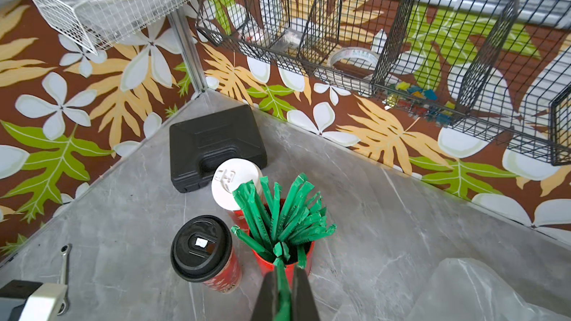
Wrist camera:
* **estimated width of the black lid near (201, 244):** 0.082 m
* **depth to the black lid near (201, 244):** 0.352 m
